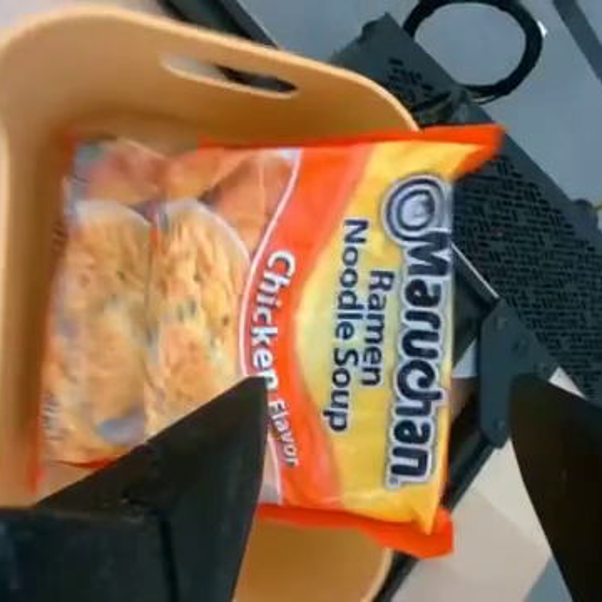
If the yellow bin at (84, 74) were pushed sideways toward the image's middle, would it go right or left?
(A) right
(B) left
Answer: (A) right
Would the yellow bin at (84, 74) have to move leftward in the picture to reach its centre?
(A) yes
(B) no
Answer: (B) no
